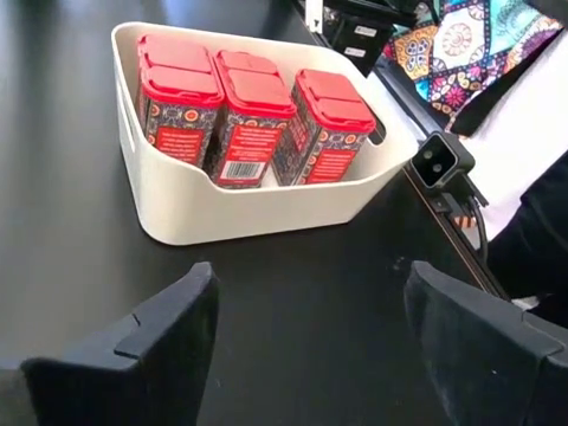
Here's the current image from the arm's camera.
Taking depth into account, pixel x=375, y=172 and the white bin seen at x=249, y=207 are 0.13 m apart.
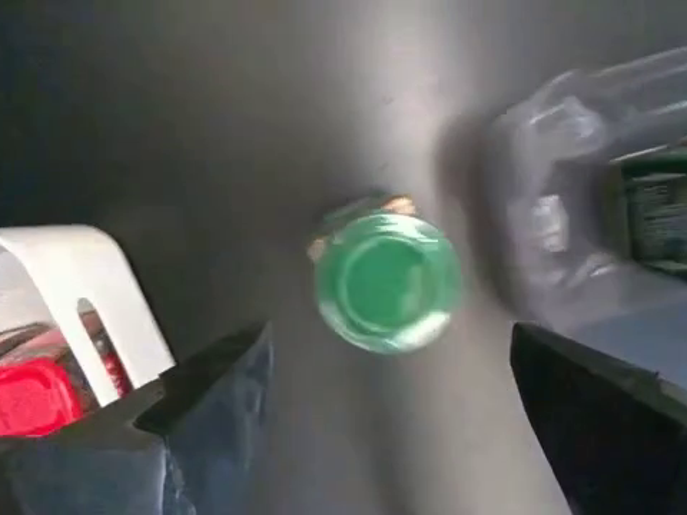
Taking depth into account, pixel x=574, y=424 and pixel x=23, y=35 are 0.28 m apart.
